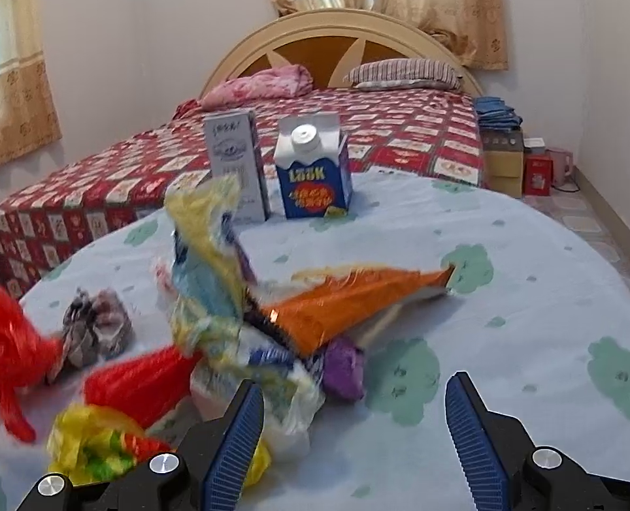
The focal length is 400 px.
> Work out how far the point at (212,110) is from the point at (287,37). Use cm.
74 centimetres
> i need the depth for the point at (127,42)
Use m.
2.61 metres
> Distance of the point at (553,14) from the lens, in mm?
1813 millimetres
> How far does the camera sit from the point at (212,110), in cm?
229 centimetres
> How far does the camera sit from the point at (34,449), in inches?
7 inches
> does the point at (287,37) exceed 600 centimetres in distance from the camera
no
